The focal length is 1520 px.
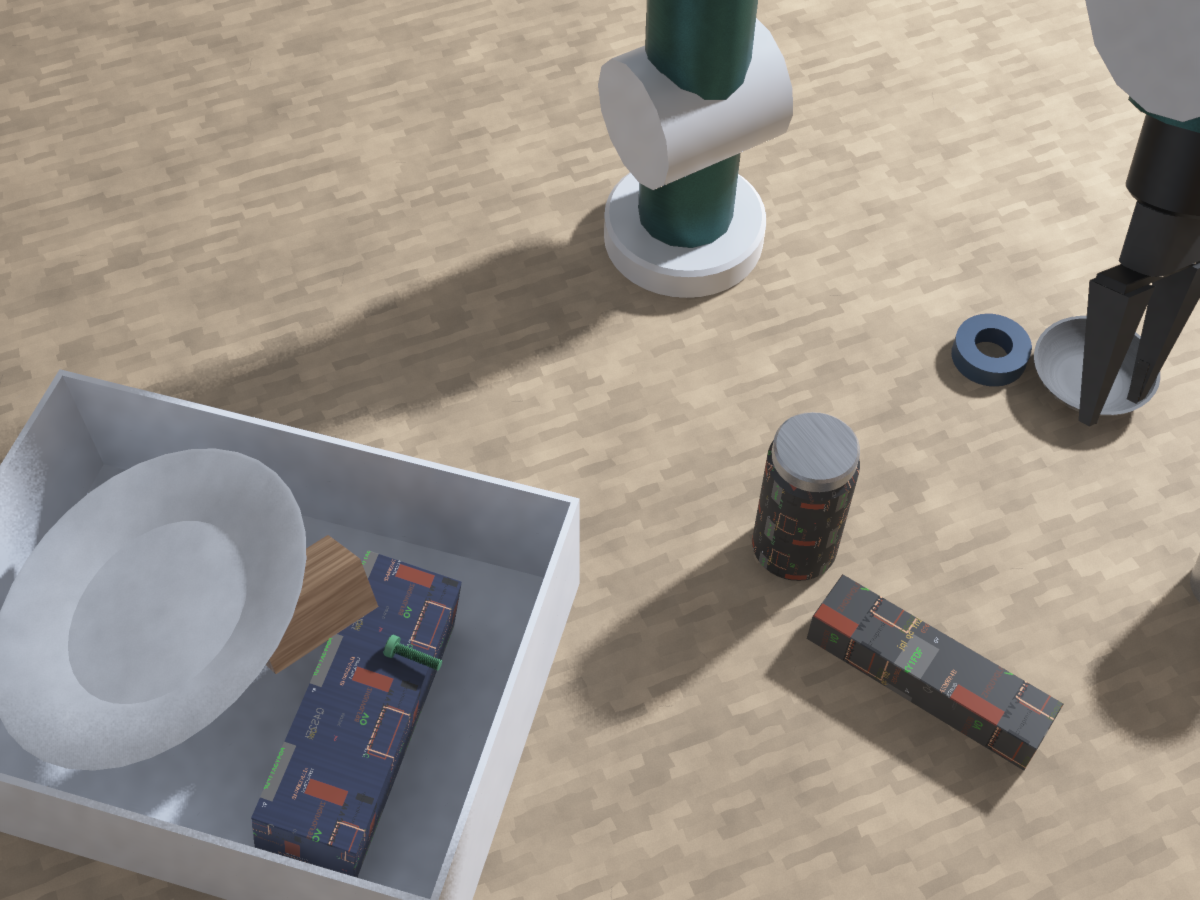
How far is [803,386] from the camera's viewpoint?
49.89 inches

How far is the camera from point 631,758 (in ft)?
3.540

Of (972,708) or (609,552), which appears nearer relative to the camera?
(972,708)

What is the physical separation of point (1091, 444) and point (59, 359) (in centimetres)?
85.9

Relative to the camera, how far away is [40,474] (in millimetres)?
1119

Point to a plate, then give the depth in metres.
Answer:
[149, 608], 1.034 metres

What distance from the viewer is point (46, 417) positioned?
1.108m

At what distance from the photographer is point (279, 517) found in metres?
1.025

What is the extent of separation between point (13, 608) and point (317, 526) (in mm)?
231

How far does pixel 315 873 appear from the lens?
35.75 inches

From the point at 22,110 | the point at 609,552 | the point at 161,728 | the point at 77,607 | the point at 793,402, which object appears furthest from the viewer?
the point at 22,110

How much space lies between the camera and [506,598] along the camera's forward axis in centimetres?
114.8

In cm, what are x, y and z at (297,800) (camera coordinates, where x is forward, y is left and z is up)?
(97.2, 19.4, -22.5)

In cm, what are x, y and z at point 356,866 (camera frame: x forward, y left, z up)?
(99.2, 15.9, -27.2)

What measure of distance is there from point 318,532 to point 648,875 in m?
0.368

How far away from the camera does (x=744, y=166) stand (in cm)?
141.1

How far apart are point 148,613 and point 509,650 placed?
0.260 m
